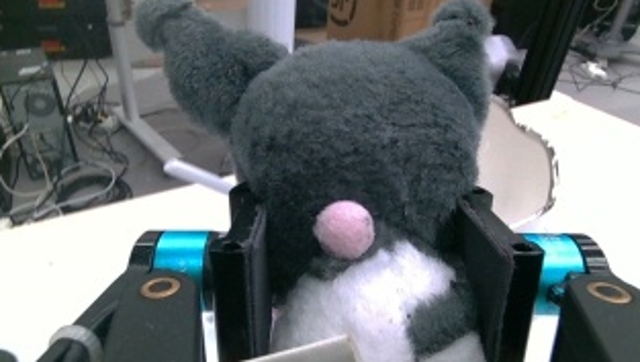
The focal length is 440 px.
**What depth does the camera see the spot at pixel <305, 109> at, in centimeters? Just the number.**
8.7

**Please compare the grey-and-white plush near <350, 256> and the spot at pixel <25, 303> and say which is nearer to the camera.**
grey-and-white plush near <350, 256>

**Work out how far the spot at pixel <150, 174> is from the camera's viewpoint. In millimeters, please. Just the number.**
1518

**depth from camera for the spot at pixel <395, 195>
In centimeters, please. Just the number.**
8.8

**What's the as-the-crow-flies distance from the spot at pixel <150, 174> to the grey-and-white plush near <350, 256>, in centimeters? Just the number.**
155.1

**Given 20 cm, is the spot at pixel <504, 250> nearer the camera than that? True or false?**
True

